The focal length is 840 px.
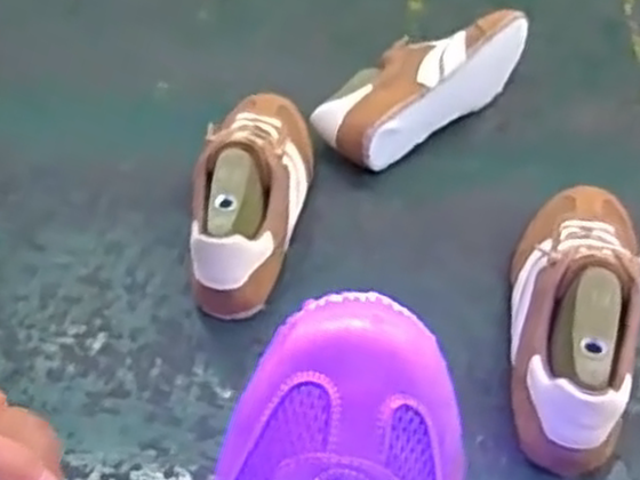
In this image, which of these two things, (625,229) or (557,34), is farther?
(557,34)

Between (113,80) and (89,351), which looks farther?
(113,80)

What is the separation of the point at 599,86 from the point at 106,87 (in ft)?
1.742

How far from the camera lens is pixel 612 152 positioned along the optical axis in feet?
2.719

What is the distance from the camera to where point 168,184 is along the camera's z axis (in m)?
0.780

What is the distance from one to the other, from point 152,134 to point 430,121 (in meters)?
0.274

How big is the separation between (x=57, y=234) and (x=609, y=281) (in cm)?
46.6

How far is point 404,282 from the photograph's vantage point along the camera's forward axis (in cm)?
71.8

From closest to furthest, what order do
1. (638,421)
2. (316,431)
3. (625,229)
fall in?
(316,431)
(638,421)
(625,229)

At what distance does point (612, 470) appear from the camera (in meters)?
0.575

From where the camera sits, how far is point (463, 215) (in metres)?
0.783

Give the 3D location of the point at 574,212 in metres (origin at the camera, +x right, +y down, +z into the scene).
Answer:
(0.212, -0.023, 0.701)

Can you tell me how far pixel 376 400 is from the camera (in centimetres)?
28.5

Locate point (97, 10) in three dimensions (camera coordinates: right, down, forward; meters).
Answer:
(-0.275, -0.284, 1.048)

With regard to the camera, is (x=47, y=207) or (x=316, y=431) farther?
(x=47, y=207)

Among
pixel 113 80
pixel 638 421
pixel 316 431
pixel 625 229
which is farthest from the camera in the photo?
pixel 113 80

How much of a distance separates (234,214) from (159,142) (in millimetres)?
228

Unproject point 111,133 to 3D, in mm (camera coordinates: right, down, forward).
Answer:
(-208, -107, 844)

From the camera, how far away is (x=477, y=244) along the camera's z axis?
75.5 cm

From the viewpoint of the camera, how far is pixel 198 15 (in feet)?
3.361

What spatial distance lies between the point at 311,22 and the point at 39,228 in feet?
1.442

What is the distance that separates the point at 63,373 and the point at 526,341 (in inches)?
13.41

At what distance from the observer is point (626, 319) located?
22.85 inches
